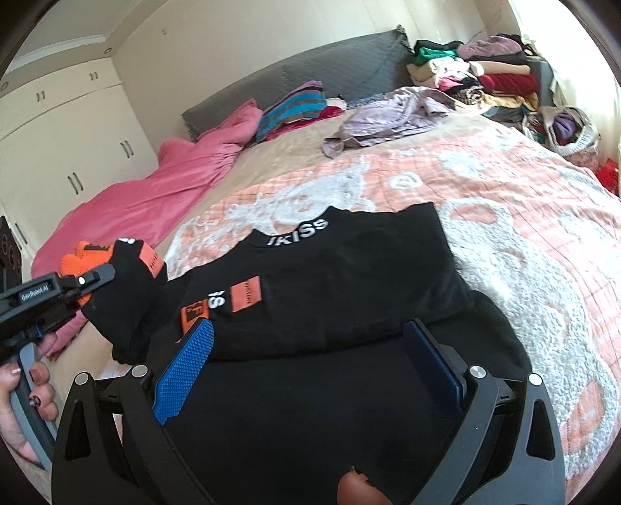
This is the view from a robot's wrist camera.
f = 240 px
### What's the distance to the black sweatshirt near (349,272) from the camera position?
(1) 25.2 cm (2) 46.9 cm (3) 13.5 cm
1

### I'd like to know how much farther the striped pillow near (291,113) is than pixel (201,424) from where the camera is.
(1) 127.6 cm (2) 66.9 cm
1

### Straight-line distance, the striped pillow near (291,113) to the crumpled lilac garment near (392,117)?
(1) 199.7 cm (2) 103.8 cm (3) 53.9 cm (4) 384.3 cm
2

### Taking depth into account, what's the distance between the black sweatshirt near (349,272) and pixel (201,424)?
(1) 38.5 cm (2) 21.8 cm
2

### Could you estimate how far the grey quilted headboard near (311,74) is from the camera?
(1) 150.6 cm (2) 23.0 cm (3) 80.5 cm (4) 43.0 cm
1

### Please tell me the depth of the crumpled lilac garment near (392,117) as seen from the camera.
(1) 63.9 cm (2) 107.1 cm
1

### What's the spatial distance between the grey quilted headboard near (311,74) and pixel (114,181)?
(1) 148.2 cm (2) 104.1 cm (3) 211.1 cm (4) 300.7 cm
3

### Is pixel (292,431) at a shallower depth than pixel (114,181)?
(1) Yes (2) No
1

